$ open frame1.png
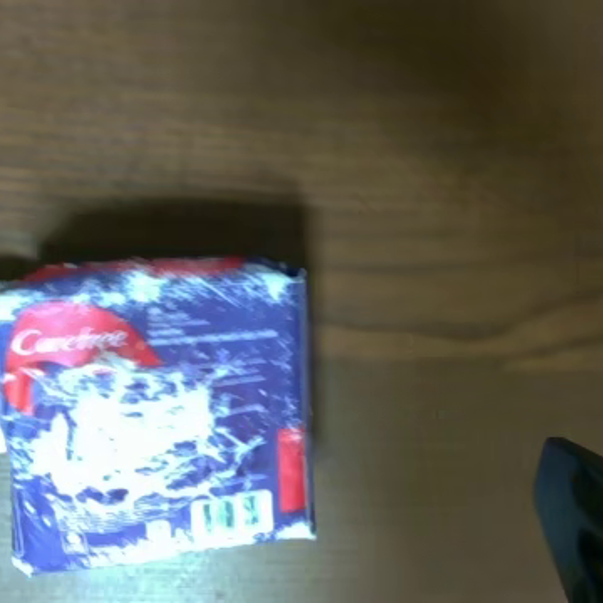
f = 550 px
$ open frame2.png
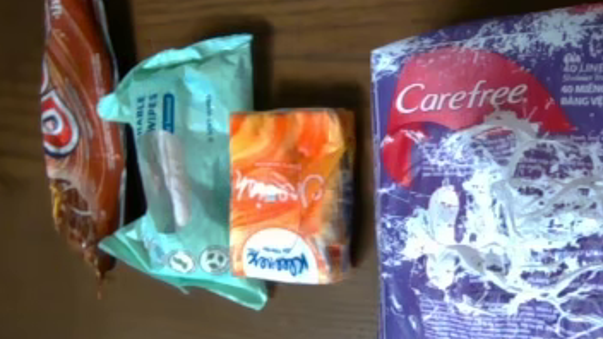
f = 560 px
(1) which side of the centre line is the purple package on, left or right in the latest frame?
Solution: right
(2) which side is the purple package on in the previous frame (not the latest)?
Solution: left
